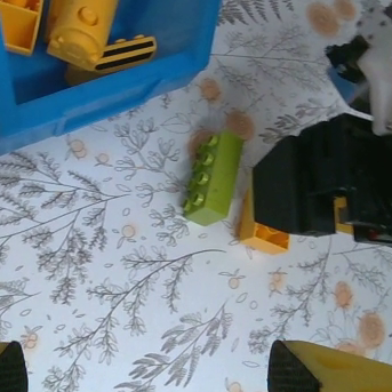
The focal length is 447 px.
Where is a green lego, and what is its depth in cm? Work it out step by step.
Location: (213, 177)
Edge pixels: (202, 225), (223, 132)
Apparent span = √((223 - 202)² + (225 - 132)²) = 95 px
True span ≈ 7.0 cm
Depth = focal length × true span / apparent span = 447 × 7.0 / 95 = 32.9 cm
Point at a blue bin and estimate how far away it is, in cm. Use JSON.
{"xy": [101, 95], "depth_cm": 26.7}
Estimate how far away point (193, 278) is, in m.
0.319
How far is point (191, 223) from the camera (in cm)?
33.0
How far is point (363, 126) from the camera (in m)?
0.247
